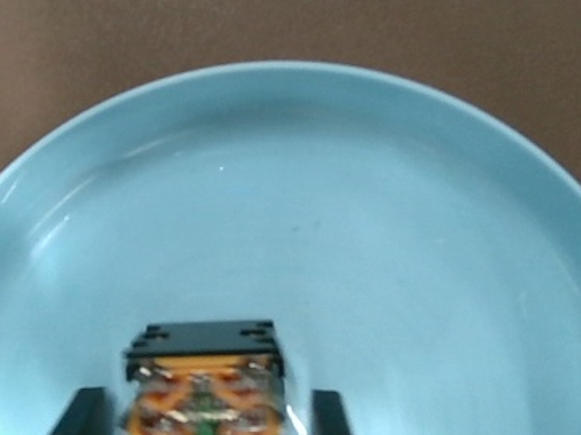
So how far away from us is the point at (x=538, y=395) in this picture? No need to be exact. The depth is 16 cm.
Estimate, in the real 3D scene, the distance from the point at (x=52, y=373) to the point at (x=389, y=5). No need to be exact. Straight line: 13 cm.
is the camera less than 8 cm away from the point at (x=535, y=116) No
